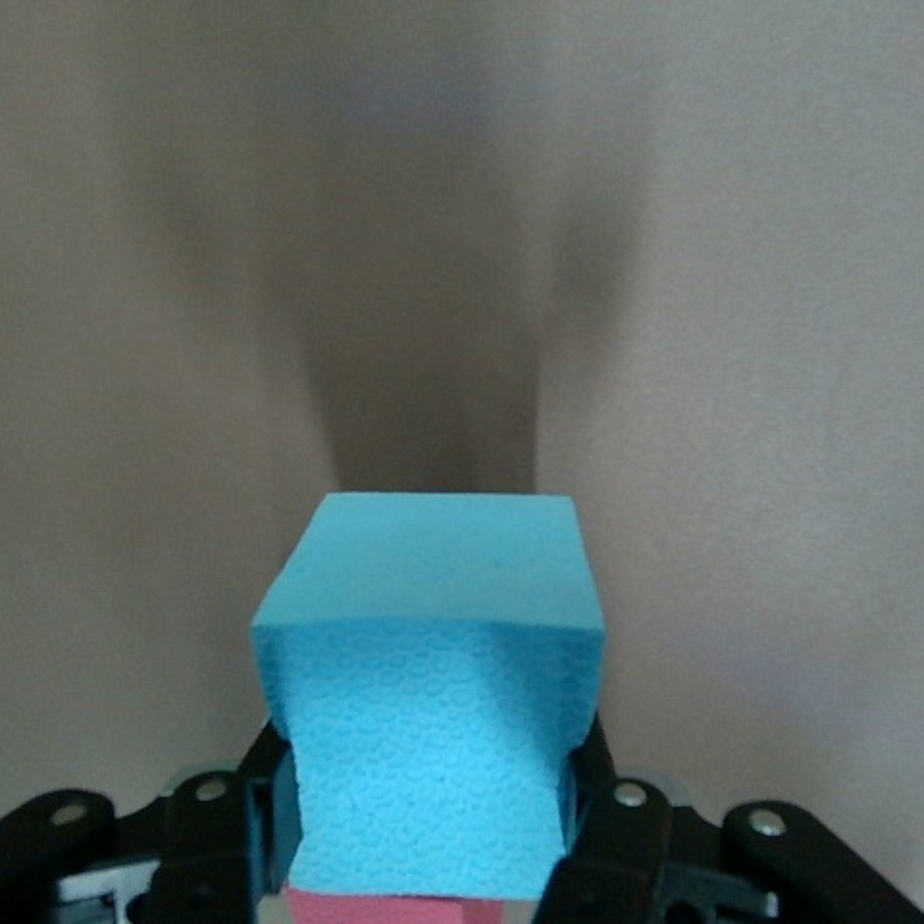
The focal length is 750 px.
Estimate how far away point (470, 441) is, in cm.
22.9
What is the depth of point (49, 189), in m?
0.221
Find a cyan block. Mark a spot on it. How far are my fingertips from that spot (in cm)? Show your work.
Where the fingertips would meet: at (440, 752), depth: about 16.4 cm
Cyan block: at (428, 630), depth: about 12.1 cm
Forward = object depth - fingertip depth = 12.1 - 16.4 = -4.3 cm
Right of the fingertips: about 0.1 cm
Down from the fingertips: about -3.6 cm
Total distance = sqrt(forward^2 + right^2 + down^2) = sqrt((-4.3)^2 + 0.1^2 + (-3.6)^2) = 5.6 cm
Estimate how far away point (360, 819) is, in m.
0.134
